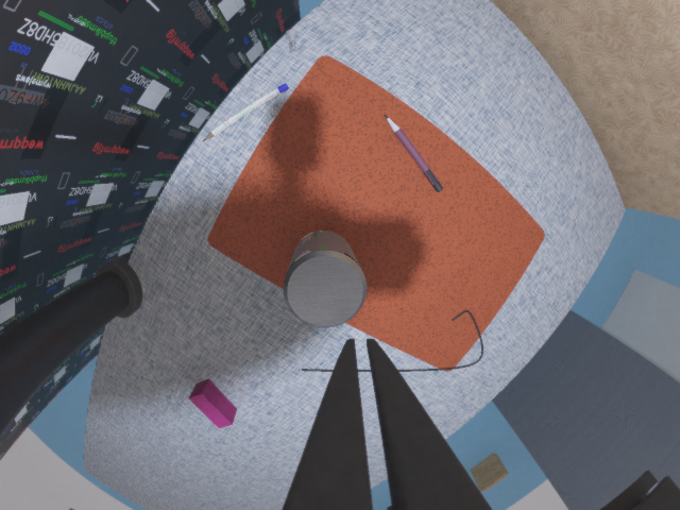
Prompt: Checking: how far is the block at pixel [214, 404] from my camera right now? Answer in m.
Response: 0.351 m.

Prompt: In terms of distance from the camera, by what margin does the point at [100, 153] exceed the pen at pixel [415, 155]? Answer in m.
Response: 0.104 m.

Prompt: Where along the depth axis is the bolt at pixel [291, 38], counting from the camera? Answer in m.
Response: 0.257 m.

